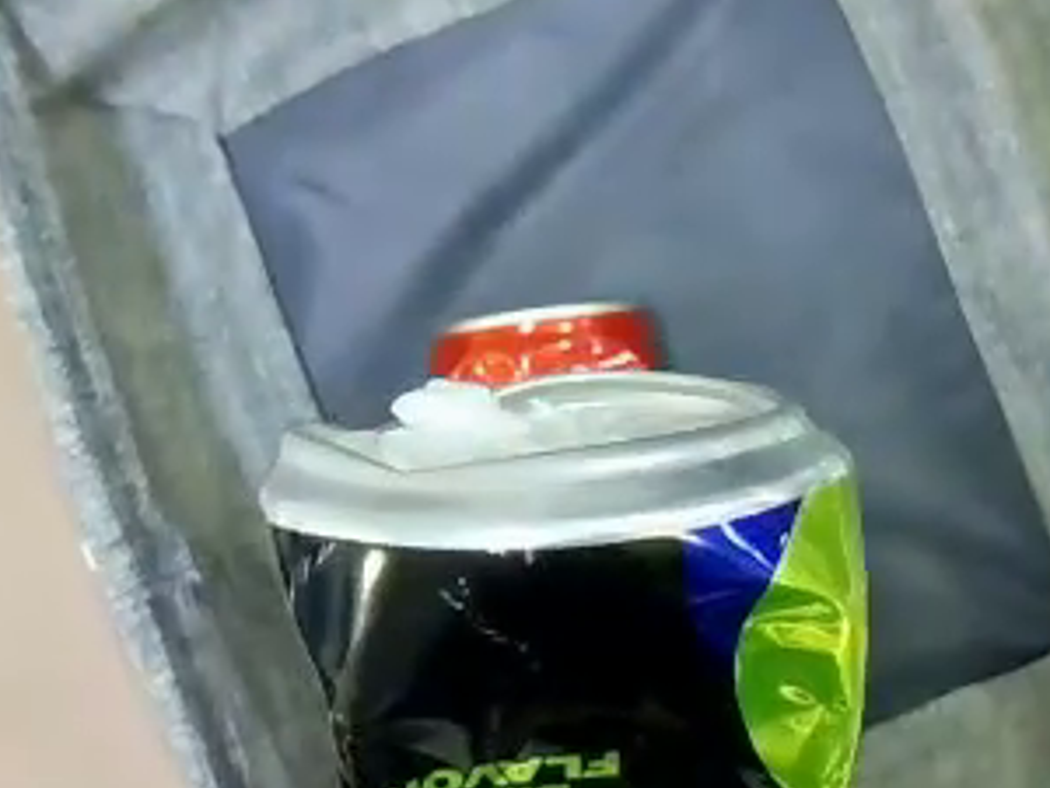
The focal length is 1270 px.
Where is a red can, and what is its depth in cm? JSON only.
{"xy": [551, 337], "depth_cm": 26.3}
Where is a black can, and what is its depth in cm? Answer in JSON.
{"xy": [565, 621], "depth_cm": 10.5}
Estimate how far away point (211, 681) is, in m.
0.266
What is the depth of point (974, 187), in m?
0.285
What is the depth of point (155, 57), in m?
0.294
